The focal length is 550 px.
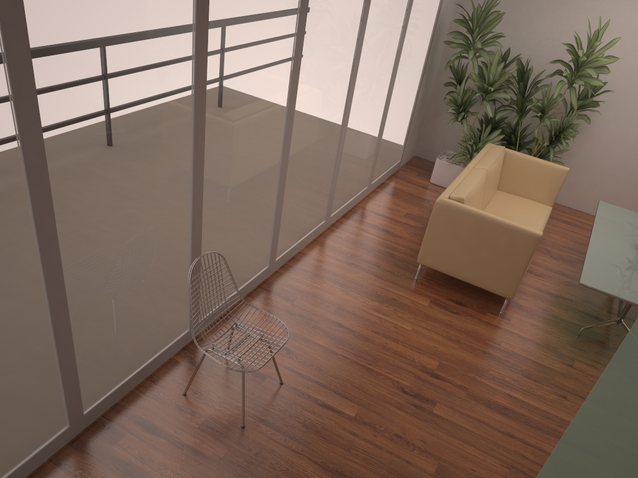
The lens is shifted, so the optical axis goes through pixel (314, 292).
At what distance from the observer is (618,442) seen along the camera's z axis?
7.88 ft

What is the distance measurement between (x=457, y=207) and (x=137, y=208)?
264 centimetres

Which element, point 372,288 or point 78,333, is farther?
point 372,288

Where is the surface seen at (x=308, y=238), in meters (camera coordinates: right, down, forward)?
(-0.06, -0.50, 5.05)

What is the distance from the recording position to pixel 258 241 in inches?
164

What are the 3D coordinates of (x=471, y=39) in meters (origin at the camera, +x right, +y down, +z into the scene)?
(1.82, -2.95, 6.40)

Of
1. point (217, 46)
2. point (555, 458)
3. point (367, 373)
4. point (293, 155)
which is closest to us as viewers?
point (555, 458)

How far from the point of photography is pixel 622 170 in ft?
20.7

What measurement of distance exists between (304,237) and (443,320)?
1447 millimetres

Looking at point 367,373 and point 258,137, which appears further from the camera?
point 367,373

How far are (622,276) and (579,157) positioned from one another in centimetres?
262

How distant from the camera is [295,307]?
433 centimetres

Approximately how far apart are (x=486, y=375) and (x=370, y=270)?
143 cm

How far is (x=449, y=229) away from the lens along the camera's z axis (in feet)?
14.9

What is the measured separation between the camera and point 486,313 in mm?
4665

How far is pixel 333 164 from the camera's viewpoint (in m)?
4.90

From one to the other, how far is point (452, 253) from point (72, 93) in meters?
3.28

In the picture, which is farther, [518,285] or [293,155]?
[518,285]

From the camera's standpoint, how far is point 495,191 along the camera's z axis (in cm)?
560

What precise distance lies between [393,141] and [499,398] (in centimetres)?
346

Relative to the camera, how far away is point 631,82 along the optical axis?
587 cm

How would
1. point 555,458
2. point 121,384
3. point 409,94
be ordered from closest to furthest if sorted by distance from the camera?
1. point 555,458
2. point 121,384
3. point 409,94

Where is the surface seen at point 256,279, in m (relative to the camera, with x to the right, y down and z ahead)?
(-0.47, -0.10, 4.40)
